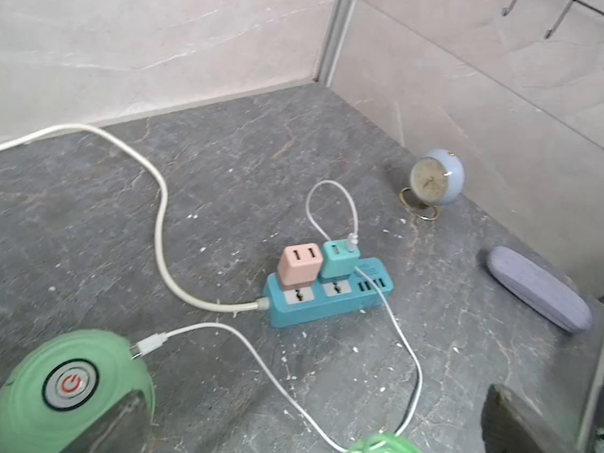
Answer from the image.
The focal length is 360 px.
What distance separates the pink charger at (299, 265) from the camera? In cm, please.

38.5 centimetres

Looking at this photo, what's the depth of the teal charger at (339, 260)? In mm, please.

405 millimetres

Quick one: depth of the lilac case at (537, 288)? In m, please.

0.529 metres

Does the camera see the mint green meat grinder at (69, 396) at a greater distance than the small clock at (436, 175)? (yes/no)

no

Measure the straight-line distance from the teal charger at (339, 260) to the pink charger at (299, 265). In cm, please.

4.8 centimetres

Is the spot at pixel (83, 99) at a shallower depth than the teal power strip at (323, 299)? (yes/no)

no

